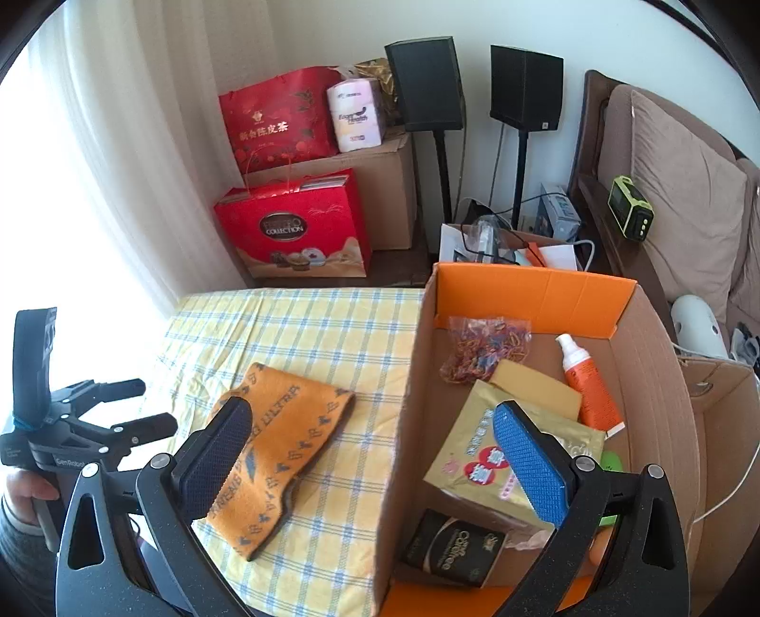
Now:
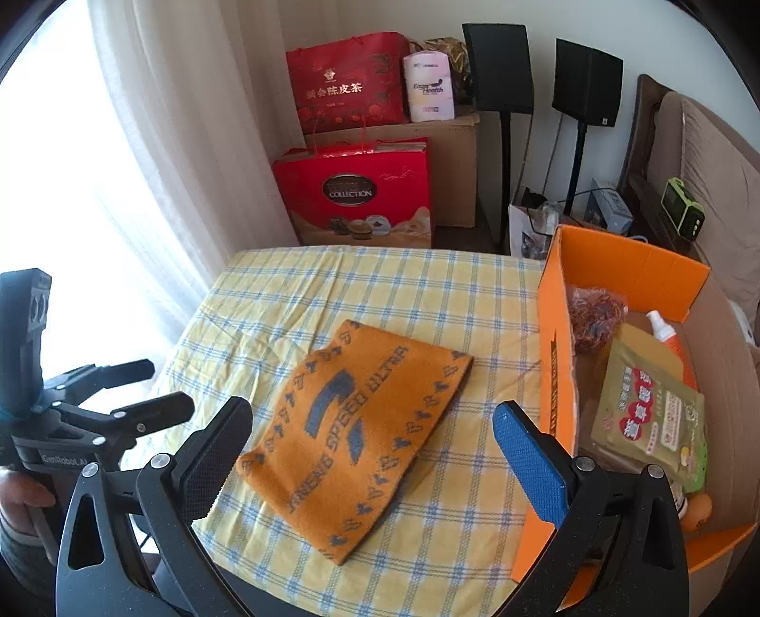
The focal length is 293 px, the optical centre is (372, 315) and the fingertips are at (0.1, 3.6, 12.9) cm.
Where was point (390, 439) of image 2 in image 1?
[273, 464]
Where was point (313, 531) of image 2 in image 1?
[228, 533]
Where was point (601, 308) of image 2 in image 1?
[493, 339]
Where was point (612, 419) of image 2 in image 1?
[457, 463]
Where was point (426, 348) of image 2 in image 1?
[314, 386]
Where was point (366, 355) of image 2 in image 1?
[266, 394]
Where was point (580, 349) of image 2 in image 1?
[466, 382]
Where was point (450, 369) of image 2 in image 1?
[333, 405]
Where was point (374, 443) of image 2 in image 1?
[262, 467]
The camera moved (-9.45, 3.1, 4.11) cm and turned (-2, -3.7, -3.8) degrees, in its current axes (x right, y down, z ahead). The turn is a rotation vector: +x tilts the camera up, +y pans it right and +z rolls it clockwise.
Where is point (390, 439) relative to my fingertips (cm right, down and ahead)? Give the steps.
In image 1: (273, 464)
Lens distortion: too large to triangulate
Depth ≈ 19.6 cm
Right of the camera ≈ 1.3 cm
Down from the camera ≈ 8.9 cm
From the fingertips = (right, down, depth) - fingertips = (1.3, 8.9, 19.6) - (0.1, 3.6, 12.9) = (1.2, 5.3, 6.7) cm
Between the fingers? no
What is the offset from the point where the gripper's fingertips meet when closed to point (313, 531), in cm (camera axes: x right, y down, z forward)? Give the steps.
In image 1: (228, 533)
Lens distortion: too large to triangulate
Depth ≈ 17.2 cm
Right of the camera ≈ -4.4 cm
Down from the camera ≈ 16.2 cm
From the fingertips = (right, down, depth) - fingertips = (-4.4, 16.2, 17.2) - (0.1, 3.6, 12.9) = (-4.5, 12.6, 4.3) cm
Between the fingers? no
